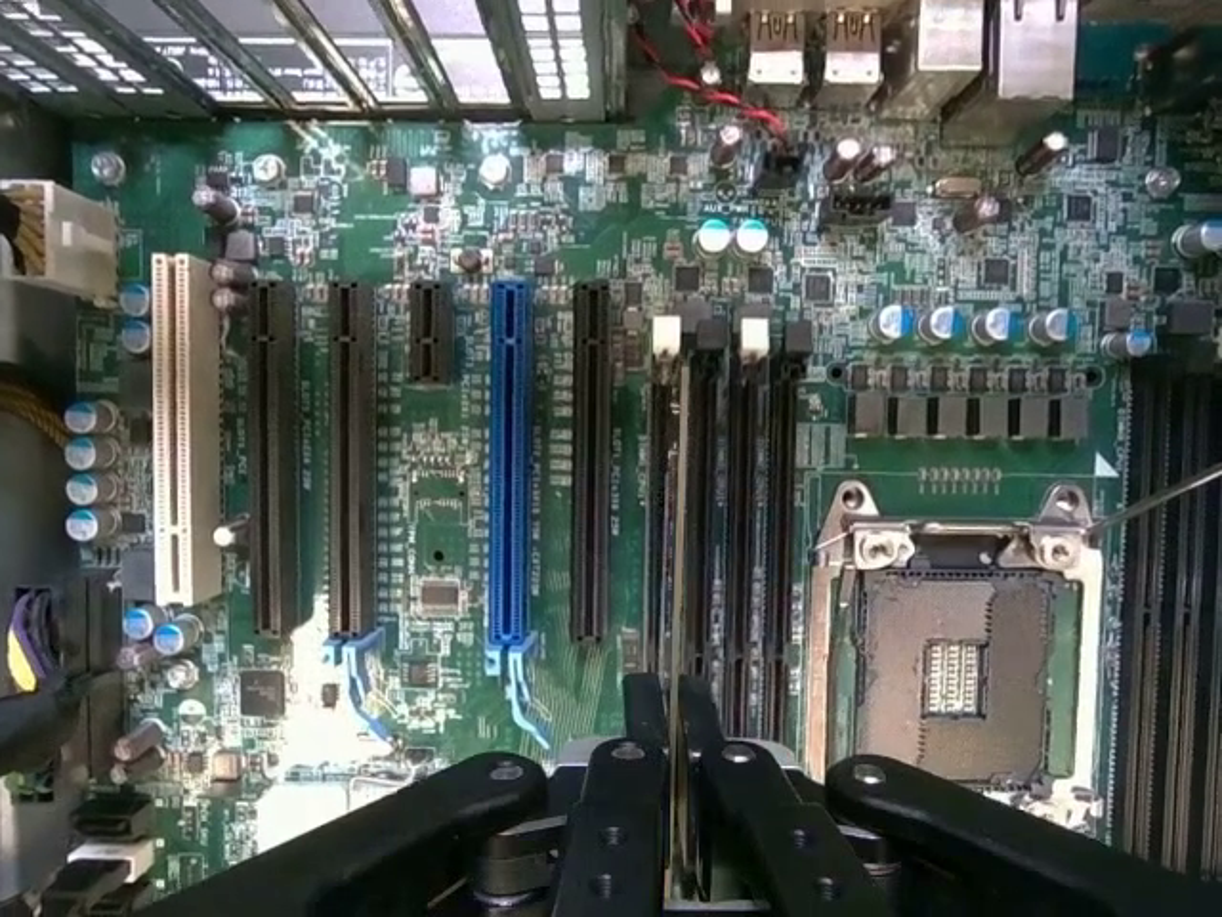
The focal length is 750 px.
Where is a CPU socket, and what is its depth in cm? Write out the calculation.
Location: (957, 660)
Edge pixels: (806, 631), (1100, 641)
Size in pixels = √((1100 − 806)² + (641 − 631)²) = 294 px
Actual size ≈ 7.7 cm
Depth = focal length × actual size ÷ size in pixels = 750 × 7.7 ÷ 294 = 19.6 cm
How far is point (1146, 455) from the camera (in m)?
0.190
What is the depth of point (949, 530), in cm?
19.1
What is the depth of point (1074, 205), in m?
0.191
